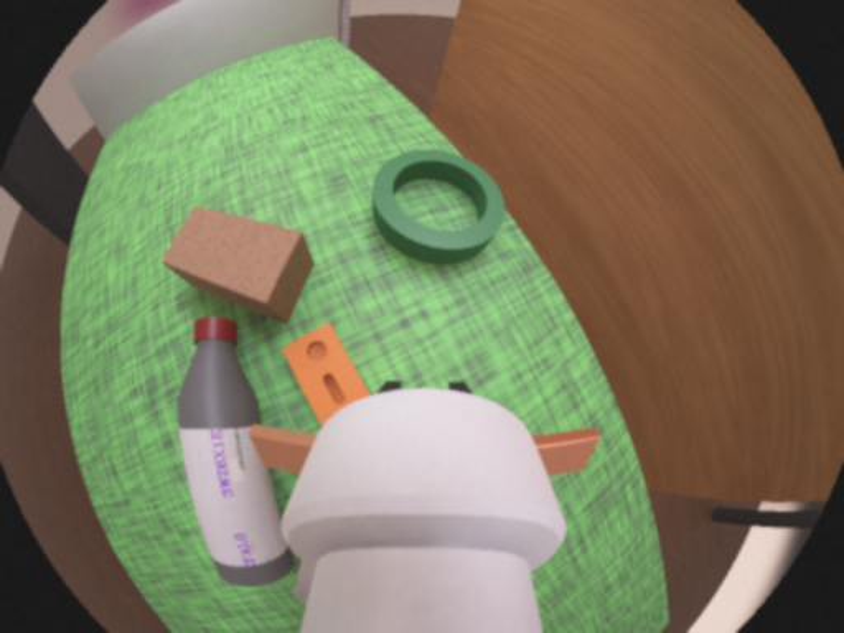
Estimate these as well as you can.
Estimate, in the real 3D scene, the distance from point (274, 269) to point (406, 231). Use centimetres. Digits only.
9.0
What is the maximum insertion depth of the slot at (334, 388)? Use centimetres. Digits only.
0.9
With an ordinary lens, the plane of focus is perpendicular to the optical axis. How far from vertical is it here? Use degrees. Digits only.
70
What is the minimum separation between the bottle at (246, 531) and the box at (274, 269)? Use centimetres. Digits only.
1.4
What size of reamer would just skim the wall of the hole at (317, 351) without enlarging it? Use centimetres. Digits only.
1.3
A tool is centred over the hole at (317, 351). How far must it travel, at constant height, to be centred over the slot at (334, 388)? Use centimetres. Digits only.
2.5
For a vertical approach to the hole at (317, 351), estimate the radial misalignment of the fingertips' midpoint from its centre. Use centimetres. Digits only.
6.3
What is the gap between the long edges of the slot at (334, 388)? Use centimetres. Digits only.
0.7
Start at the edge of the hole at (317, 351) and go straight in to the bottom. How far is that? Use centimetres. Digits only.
0.7
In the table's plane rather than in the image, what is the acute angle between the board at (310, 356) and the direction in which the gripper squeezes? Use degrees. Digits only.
57
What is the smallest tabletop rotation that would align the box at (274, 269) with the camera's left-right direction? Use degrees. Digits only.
16
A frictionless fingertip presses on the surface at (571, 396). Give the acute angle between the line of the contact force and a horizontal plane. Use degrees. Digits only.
90
